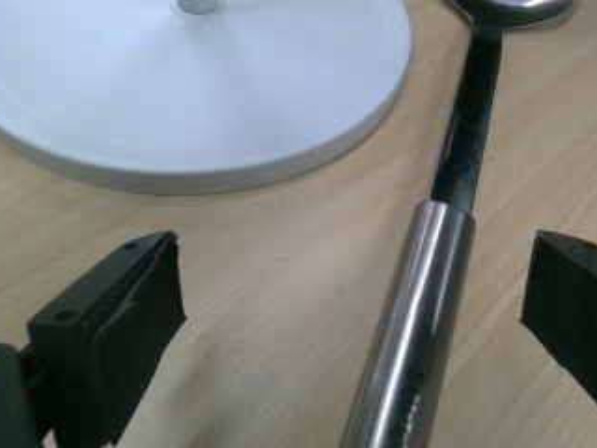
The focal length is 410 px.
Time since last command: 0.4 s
which is nearer, point x=416, y=144 or point x=517, y=350 -> Point x=517, y=350.
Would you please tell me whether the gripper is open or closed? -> The gripper is open.
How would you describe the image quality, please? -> Slightly soft and grainy, with fairly even lighting.
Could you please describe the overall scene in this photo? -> A metal utensil that looks like a ladle or large spoon lies on a light wood-grain surface, with its shiny handle between two black gripper fingers. A round white disc with a short post rising from it, possibly the base of a stand, sits at the upper left.
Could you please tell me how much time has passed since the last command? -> It has been 0.4 s since the last command.
